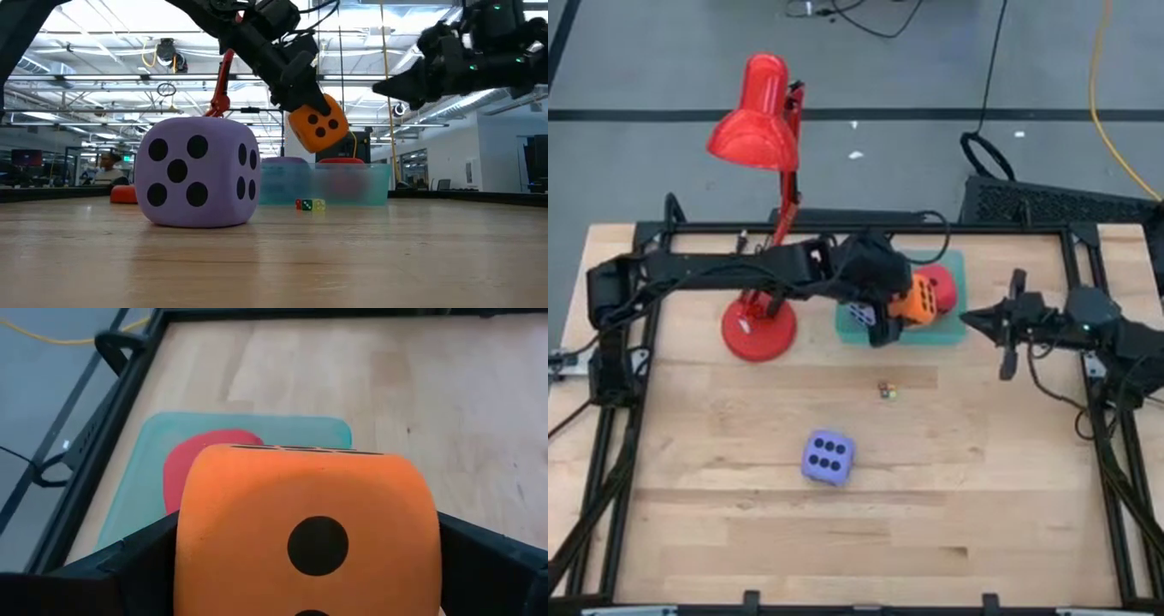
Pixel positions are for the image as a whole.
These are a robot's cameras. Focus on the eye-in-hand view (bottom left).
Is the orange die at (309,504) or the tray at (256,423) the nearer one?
It's the orange die.
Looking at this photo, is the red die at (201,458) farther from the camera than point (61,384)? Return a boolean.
False
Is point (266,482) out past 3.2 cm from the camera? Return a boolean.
True
